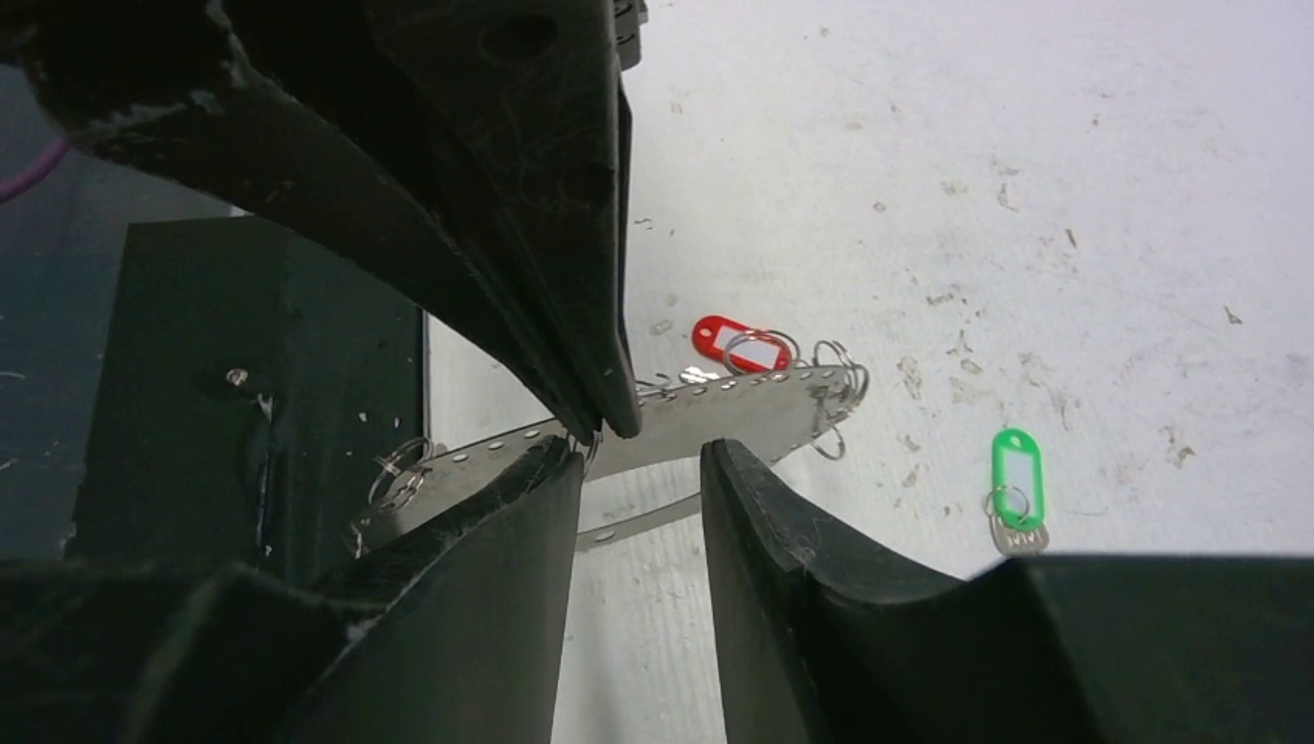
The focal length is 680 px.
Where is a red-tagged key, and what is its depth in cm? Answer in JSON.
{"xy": [760, 355], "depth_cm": 31.9}
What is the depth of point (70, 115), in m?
0.06
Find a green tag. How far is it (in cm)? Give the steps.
Location: (1015, 479)
Edges: (992, 480), (1042, 480)
Span in pixels = 1042 - 992 = 50 px
Real span: about 2.4 cm
Distance = focal length * real span / span in pixels = 680 * 2.4 / 50 = 32.6 cm
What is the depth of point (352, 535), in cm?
26.8
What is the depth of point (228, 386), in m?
0.29
